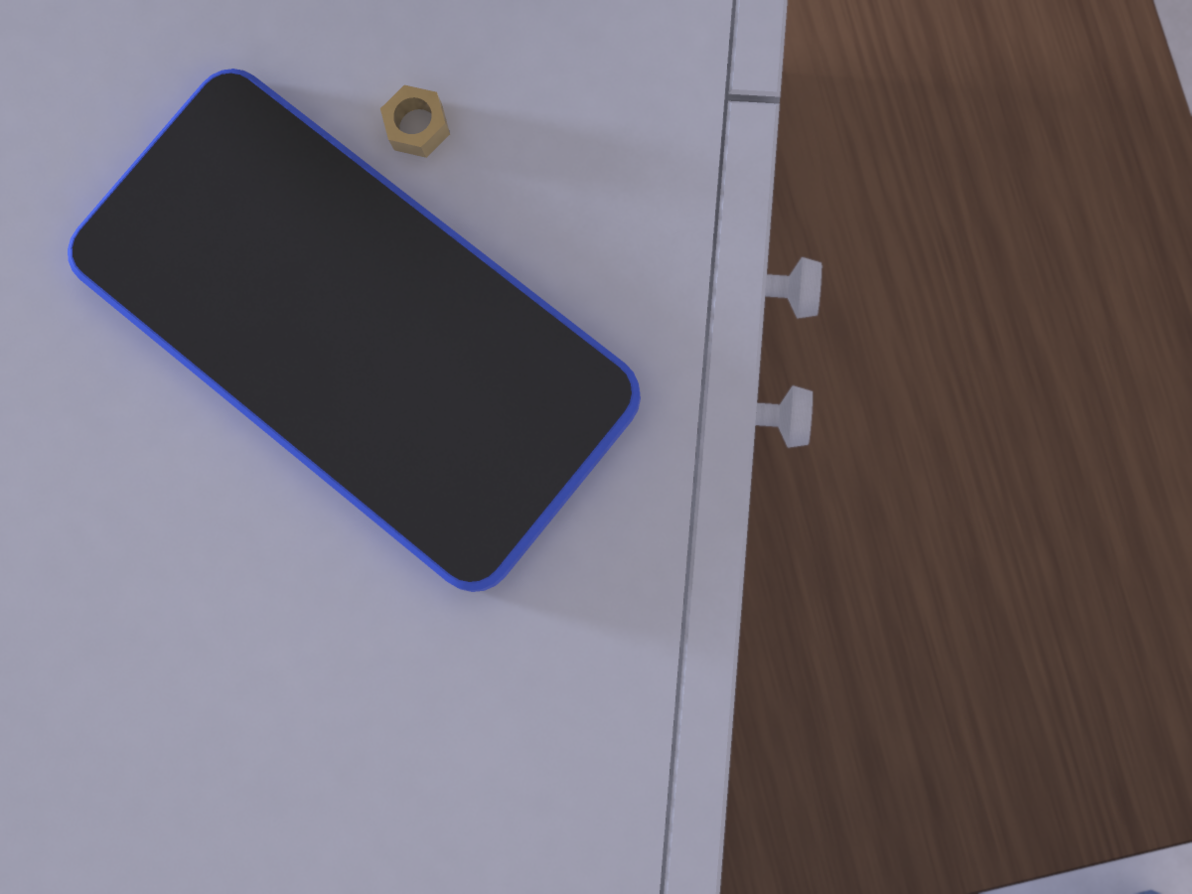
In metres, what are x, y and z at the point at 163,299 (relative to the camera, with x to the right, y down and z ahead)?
(-0.116, -0.040, 0.425)

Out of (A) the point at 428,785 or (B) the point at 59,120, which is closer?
(A) the point at 428,785

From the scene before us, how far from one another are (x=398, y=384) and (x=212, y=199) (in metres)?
0.074

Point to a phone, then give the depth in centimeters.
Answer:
(356, 329), 41.9 centimeters

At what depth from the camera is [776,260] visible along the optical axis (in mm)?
1029

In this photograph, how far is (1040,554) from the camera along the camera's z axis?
98.5 centimetres

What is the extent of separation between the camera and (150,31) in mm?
447

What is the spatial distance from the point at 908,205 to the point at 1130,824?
1.344 feet

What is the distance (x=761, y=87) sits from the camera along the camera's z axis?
1.415ft

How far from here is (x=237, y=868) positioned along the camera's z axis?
1.332 feet

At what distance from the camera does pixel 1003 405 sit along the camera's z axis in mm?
1003

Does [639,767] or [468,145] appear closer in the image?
[639,767]

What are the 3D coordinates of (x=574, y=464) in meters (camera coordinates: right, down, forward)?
(-0.006, 0.004, 0.409)

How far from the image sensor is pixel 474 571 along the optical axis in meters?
0.406

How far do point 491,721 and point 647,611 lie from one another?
0.161 ft

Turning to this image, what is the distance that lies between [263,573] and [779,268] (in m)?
0.661

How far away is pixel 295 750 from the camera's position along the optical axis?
1.345ft
